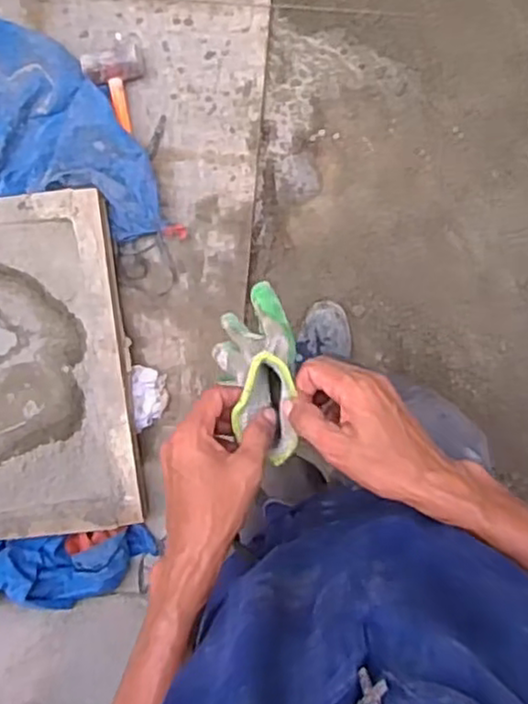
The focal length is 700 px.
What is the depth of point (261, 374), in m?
0.551
